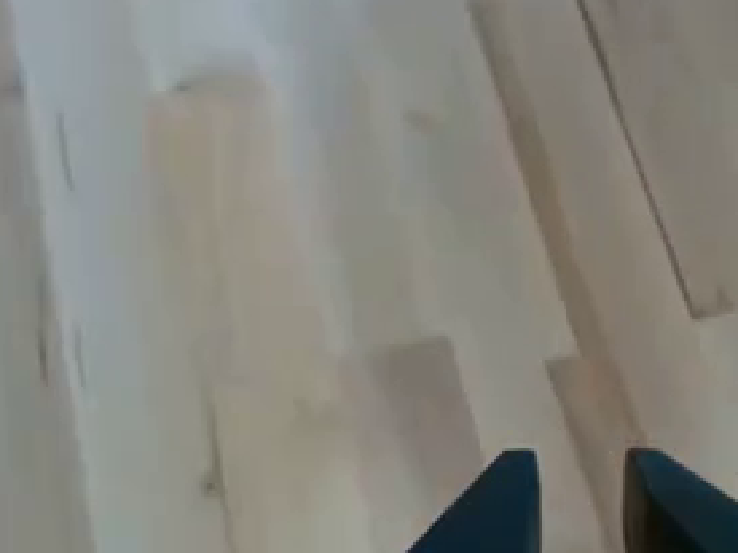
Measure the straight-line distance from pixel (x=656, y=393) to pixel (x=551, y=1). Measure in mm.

171mm or so.

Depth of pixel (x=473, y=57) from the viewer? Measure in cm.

35.9cm or so.

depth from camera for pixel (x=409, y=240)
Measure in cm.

The depth is 33.4cm.

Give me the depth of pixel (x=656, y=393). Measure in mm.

Looks like 302mm.

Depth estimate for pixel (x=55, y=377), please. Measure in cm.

The camera is 33.2cm from pixel (x=55, y=377).

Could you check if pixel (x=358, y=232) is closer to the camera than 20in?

Yes

